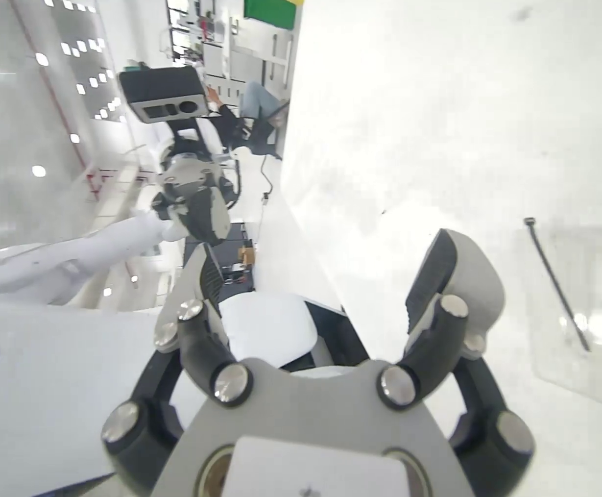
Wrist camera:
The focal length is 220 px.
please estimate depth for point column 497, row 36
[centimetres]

Its depth is about 15.0 centimetres.

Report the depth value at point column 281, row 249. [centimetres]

Its depth is about 305.9 centimetres.

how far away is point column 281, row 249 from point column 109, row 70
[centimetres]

They're about 580.0 centimetres apart.

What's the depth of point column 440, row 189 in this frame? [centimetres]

Looks like 21.2 centimetres.

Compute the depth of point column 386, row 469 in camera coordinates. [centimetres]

Point column 386, row 469 sits about 5.2 centimetres away.

